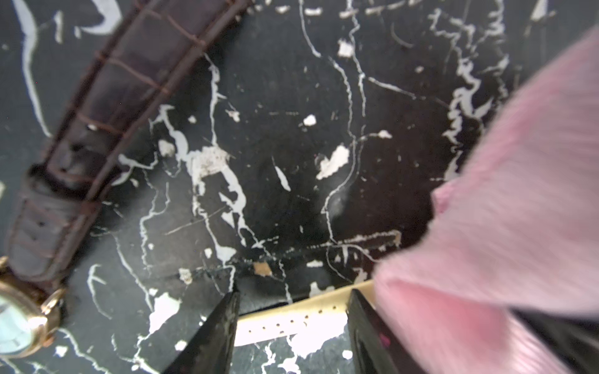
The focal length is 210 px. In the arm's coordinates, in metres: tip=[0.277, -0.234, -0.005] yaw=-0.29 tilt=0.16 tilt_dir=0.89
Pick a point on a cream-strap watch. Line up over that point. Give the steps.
Cream-strap watch: at (292, 320)
Going straight down, the gripper lands at: (295, 302)
Gap right in the picture: about -0.002 m
Gap up in the picture: about -0.008 m
Picture right, in the arm's axes = (cos(yaw), sin(yaw)) = (cos(-0.29), sin(-0.29)) = (0.958, -0.286)
Picture up, in the arm's axes = (-sin(yaw), cos(yaw)) = (0.286, 0.958)
Move = gap right * picture right + gap up * picture up = -0.002 * (0.958, -0.286) + (-0.008) * (0.286, 0.958) = (-0.004, -0.007) m
Goal = tip + move = (0.277, -0.234) + (-0.004, -0.007) = (0.273, -0.241) m
Length of the move = sqrt((-0.004)^2 + (-0.007)^2) = 0.008 m
Lined up to begin with (within 0.02 m)? 0.008 < 0.02, so yes
